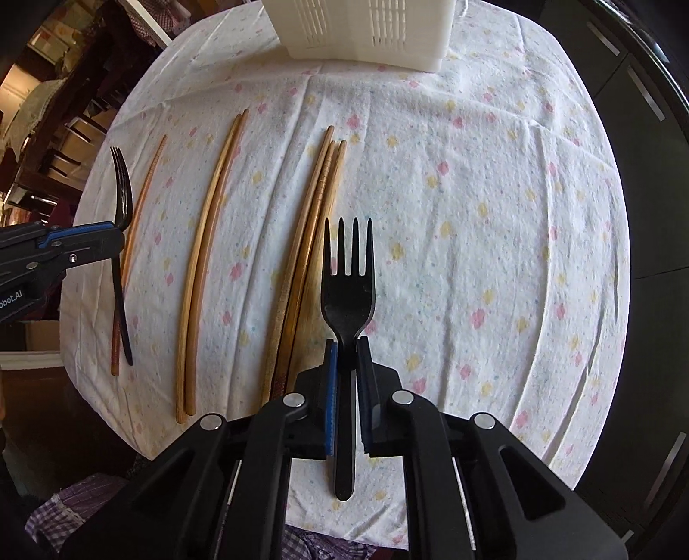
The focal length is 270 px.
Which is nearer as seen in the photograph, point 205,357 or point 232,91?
point 205,357

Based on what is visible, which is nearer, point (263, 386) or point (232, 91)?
point (263, 386)

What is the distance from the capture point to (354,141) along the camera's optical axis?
0.501ft

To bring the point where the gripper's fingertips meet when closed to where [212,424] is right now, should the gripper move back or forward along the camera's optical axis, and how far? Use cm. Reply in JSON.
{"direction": "back", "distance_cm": 6.5}

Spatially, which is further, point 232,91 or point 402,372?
point 232,91

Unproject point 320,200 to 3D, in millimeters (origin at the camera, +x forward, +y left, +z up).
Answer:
(149, 13, 49)

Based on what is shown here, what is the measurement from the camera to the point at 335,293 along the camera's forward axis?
0.125 meters

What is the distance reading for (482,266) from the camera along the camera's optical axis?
0.441 ft

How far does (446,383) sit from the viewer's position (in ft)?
0.430

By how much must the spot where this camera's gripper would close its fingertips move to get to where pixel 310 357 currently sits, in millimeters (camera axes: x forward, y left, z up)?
(14, 19, -4)

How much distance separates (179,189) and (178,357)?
0.422ft

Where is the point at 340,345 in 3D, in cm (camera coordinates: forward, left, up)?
(11.8, 0.1, -2.7)

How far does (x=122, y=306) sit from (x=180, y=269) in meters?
0.076

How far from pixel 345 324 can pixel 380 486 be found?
111mm

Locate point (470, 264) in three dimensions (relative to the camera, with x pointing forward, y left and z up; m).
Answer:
(0.136, -0.072, 0.011)

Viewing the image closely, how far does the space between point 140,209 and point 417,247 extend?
0.742ft

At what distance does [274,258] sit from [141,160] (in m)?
0.199

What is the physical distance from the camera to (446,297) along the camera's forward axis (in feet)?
0.448

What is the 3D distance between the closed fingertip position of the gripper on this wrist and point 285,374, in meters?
0.038

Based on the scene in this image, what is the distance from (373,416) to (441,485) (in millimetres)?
31

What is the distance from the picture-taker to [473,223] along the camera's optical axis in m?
0.137

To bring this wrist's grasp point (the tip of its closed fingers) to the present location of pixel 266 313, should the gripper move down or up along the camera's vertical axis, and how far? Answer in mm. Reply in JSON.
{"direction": "up", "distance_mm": 20}

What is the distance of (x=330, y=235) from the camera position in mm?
148

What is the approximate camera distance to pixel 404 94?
14.9 centimetres

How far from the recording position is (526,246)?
5.16 inches
